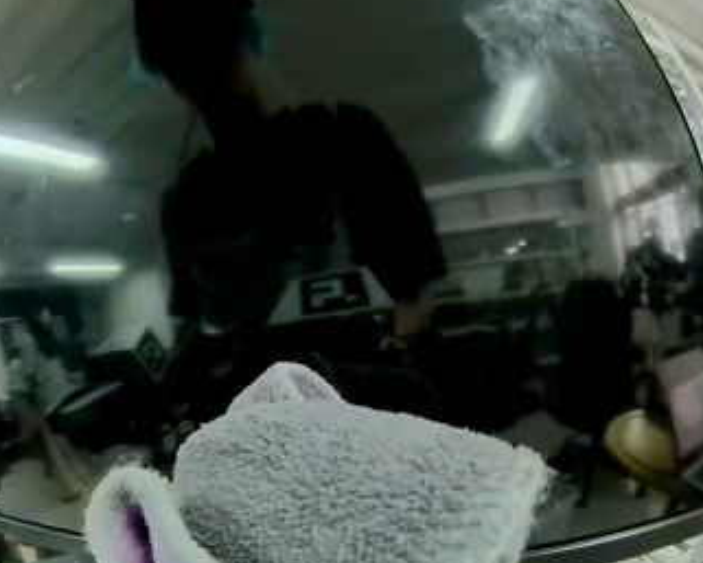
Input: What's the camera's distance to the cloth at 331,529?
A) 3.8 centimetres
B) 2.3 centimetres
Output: A)
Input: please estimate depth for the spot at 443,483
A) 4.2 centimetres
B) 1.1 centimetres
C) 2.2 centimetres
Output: A)
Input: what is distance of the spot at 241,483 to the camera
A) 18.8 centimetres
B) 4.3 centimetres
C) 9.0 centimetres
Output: B)
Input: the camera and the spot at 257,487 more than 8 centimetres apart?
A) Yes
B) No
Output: B)
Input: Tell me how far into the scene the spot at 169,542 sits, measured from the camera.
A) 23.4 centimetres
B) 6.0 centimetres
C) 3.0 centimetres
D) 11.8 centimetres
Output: C)
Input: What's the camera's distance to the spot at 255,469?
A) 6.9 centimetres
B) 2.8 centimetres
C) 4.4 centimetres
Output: C)
